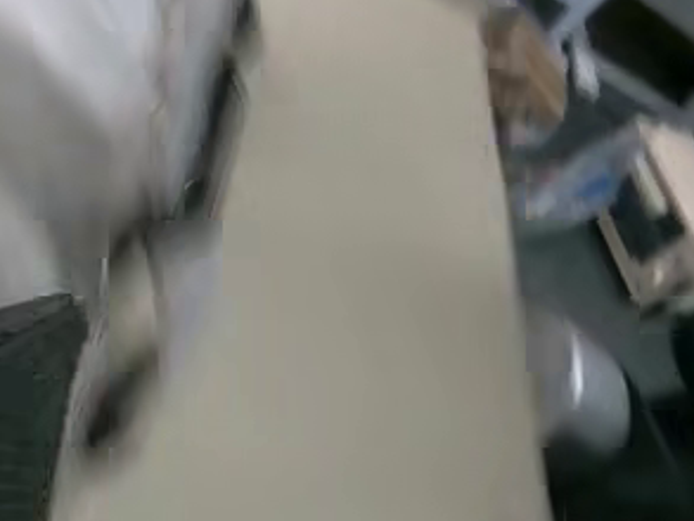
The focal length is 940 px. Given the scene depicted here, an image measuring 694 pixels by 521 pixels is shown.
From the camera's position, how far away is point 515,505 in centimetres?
22.3

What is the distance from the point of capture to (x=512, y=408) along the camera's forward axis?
0.239 meters

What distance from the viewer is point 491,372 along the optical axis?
0.792ft

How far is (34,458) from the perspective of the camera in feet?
0.276

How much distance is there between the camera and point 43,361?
87 mm

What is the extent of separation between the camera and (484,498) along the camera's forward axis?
0.716ft

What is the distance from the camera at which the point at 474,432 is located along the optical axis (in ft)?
0.746

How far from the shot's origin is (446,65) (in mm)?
309
